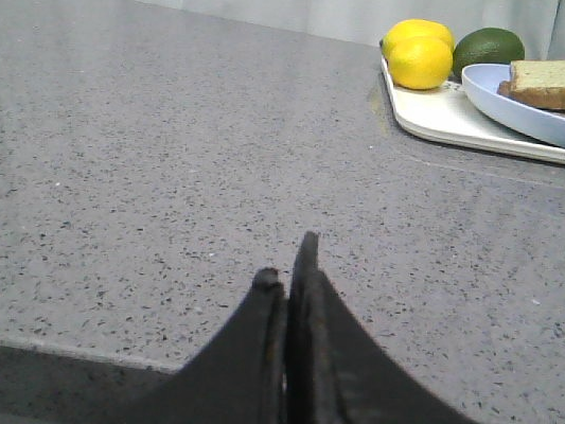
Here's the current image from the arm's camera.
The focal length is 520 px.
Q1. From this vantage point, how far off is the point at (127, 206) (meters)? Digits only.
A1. 0.276

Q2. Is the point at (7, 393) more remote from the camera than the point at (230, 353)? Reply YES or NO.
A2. YES.

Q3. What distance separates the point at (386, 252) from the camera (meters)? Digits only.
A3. 0.273

